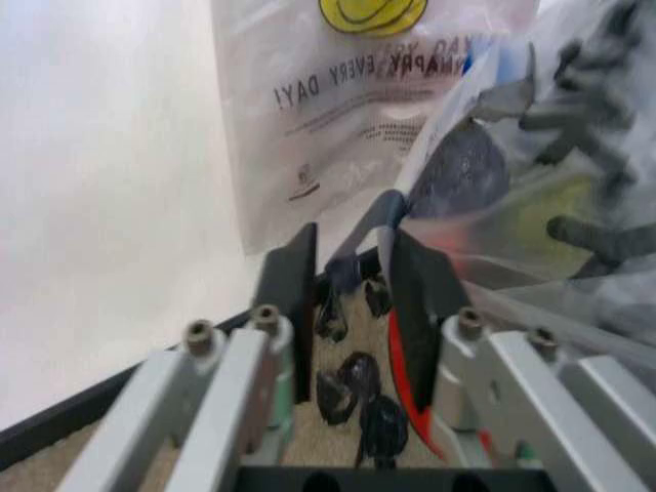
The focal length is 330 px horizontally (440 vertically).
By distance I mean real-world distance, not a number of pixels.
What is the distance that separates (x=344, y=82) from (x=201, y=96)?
5.64 inches

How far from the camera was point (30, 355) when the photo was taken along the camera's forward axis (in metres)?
0.369

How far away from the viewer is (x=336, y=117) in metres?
0.350

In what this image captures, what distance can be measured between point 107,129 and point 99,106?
17 mm

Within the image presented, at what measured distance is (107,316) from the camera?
391mm

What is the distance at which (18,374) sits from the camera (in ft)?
1.225

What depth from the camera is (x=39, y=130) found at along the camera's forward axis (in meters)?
0.276

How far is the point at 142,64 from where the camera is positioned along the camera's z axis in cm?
28.7

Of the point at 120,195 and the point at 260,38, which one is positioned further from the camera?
the point at 120,195

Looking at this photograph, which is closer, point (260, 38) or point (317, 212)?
point (260, 38)

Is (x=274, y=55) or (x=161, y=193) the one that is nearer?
(x=274, y=55)

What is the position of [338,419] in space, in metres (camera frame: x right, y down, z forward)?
(0.018, 0.182, 0.465)

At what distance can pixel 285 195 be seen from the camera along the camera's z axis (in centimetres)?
32.8

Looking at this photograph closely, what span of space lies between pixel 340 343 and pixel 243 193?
0.293 metres

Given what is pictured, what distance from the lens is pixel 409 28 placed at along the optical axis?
0.343m

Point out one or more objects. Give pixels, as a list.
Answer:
- bag (373,220)

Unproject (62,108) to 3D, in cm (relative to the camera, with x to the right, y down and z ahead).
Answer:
(-22.1, -8.7, 27.5)
